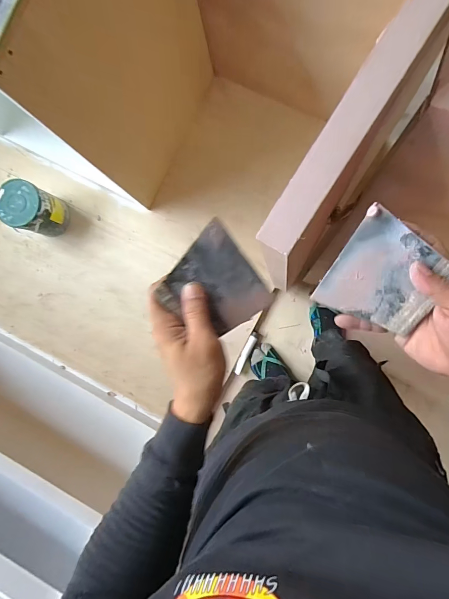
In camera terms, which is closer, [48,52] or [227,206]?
[48,52]

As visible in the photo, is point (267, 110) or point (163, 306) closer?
point (163, 306)

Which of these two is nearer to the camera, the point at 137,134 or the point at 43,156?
the point at 137,134

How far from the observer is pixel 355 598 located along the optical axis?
0.630 feet

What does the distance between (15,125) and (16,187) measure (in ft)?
0.78

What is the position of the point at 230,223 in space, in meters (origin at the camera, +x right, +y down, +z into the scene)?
(0.021, -0.273, 1.203)

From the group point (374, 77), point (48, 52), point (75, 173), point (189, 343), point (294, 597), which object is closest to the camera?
point (294, 597)

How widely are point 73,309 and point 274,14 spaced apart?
1346 mm

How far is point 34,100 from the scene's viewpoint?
661 mm

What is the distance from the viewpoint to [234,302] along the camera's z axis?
14.14 inches

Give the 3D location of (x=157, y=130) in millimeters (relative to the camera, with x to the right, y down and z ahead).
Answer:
(-206, -521, 1026)

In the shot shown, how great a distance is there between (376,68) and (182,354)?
1.416 feet

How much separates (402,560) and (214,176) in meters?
1.14

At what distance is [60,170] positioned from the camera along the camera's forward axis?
1.30m

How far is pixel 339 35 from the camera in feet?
3.17

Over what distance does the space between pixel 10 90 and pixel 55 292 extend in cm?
98.3

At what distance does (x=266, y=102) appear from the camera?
1.14 metres

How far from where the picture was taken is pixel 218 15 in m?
1.01

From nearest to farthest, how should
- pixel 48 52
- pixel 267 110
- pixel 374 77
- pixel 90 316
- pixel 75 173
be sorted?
1. pixel 374 77
2. pixel 48 52
3. pixel 267 110
4. pixel 75 173
5. pixel 90 316

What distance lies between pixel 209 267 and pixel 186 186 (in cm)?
88.7

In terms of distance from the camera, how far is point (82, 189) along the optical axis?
1325 millimetres

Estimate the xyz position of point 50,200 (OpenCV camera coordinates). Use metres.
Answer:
(-0.607, -0.346, 1.158)

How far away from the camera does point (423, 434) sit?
51.3cm
